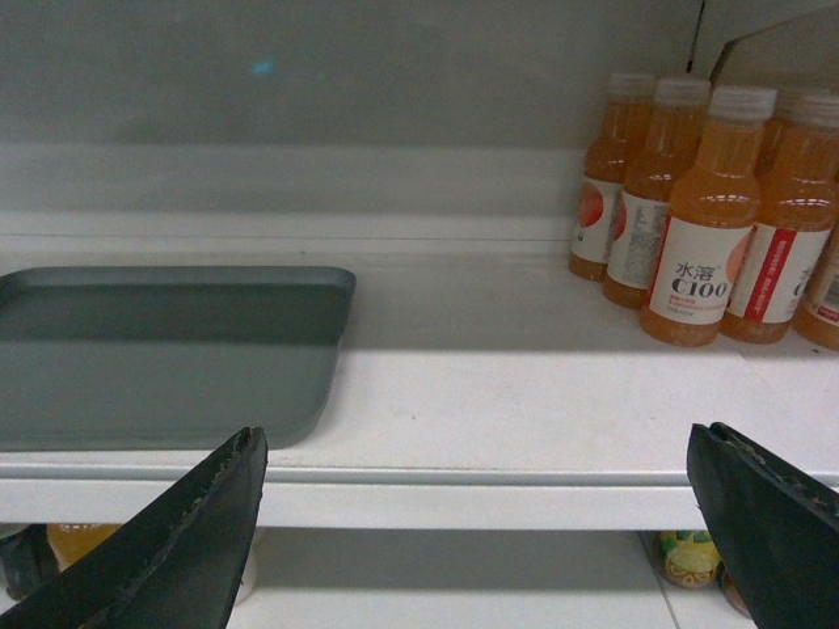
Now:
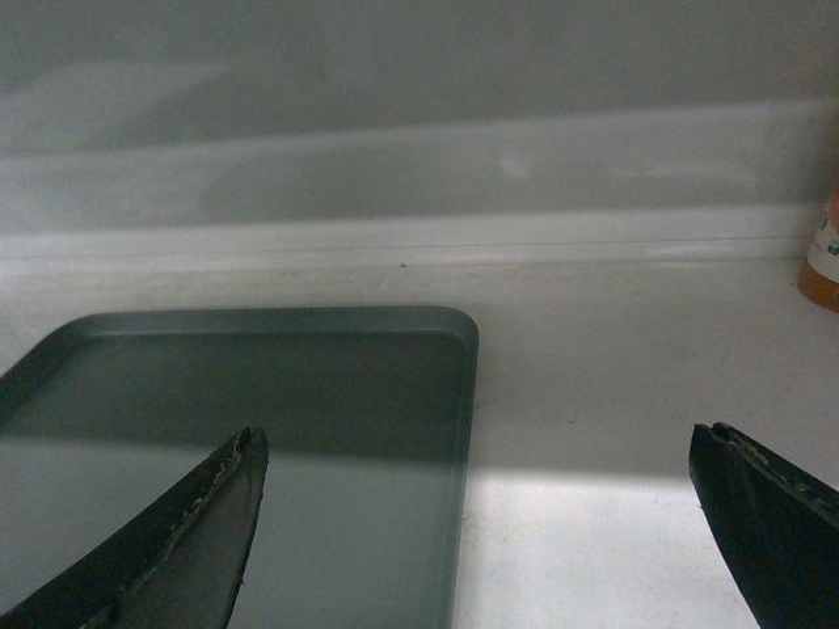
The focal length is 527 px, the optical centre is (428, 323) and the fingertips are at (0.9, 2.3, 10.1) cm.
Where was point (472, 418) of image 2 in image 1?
[346, 325]
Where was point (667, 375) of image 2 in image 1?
[479, 306]
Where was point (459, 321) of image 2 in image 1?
[342, 276]
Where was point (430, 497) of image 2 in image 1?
[312, 364]
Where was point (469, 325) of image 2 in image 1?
[349, 277]
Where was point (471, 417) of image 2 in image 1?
[345, 325]
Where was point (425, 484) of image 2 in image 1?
[308, 359]
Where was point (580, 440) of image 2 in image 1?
[421, 338]
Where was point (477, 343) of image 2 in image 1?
[354, 288]
